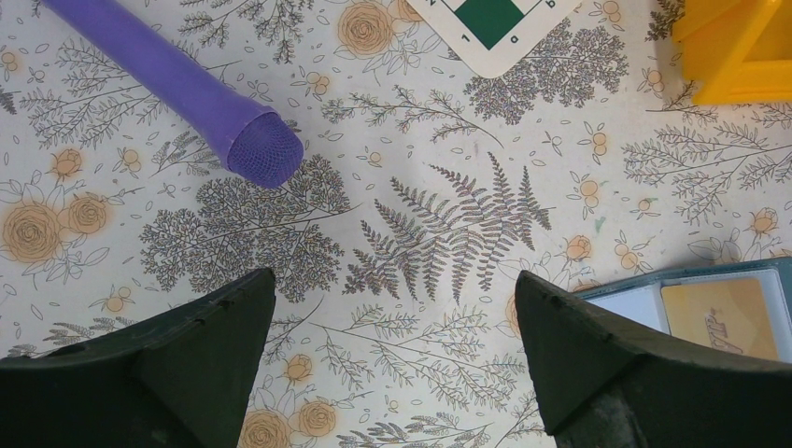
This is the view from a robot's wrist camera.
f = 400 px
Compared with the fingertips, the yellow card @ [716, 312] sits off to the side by 8.6 in to the right.
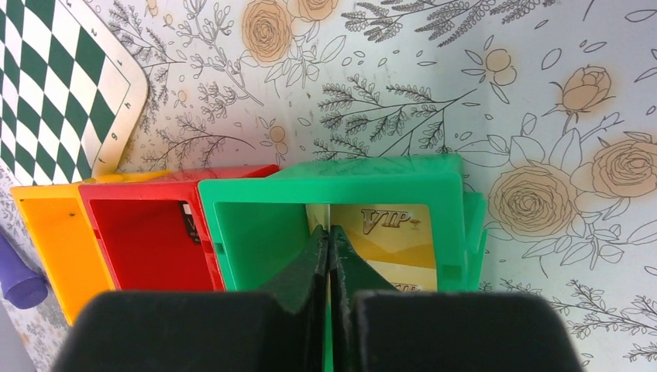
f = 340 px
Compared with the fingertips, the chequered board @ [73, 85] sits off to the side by 10.0 in to the left.
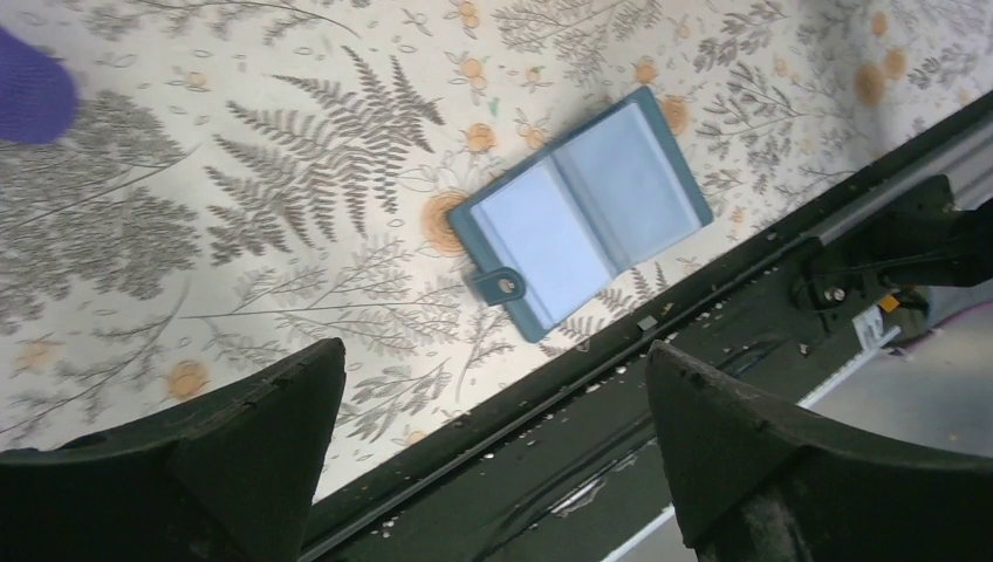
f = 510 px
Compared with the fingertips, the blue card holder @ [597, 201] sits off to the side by 2.6 in to the right.
